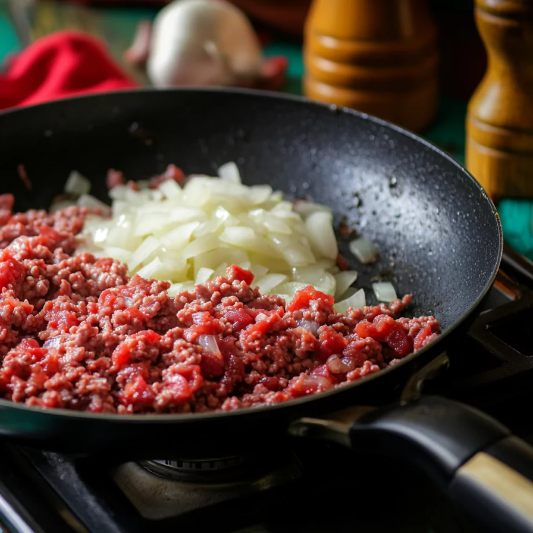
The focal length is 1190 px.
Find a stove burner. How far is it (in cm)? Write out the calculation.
Position in the image: (200, 482)
Opposite edges: (121, 490), (302, 470)
Span in the image = sqrt((302 - 121)^2 + (490 - 470)^2) = 182 px
Physical span ≈ 7.0 cm
Distance from the camera = focal length * physical span / span in the image = 1190 * 7.0 / 182 = 45.8 cm
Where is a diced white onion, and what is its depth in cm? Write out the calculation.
Position in the image: (219, 235)
Opposite edges: (65, 204), (375, 256)
Span in the image = sqrt((375 - 65)^2 + (256 - 204)^2) = 314 px
Physical span ≈ 14.6 cm
Distance from the camera = focal length * physical span / span in the image = 1190 * 14.6 / 314 = 55.3 cm
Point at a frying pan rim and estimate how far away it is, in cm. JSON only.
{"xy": [157, 418], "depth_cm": 40.3}
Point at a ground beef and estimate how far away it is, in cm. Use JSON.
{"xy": [119, 327], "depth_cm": 47.5}
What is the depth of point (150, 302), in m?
0.49
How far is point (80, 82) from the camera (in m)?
0.73
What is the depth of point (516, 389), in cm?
47.8
